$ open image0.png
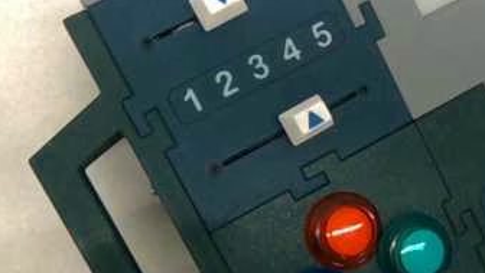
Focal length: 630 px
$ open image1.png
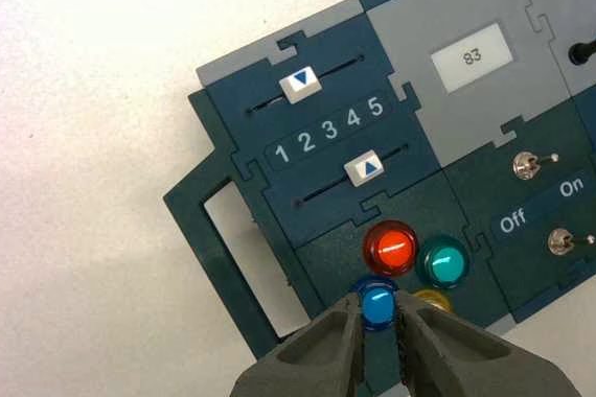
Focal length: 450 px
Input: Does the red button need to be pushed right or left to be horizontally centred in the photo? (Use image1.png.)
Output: left
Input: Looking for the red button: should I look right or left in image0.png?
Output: right
